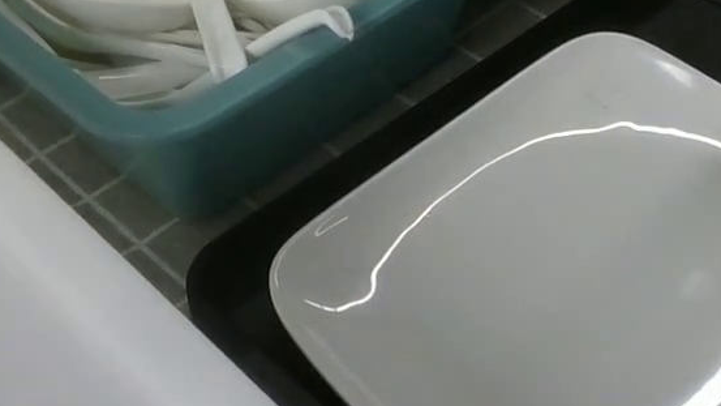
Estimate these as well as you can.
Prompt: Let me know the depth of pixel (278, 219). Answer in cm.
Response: 52 cm.

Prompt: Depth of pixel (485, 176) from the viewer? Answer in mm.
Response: 527 mm.

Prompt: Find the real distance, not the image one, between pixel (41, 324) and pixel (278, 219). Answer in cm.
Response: 18 cm.

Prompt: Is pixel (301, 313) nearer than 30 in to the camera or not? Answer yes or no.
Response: Yes.

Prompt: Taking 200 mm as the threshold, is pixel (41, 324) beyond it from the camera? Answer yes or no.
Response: Yes.

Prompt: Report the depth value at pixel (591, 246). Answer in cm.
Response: 50 cm.

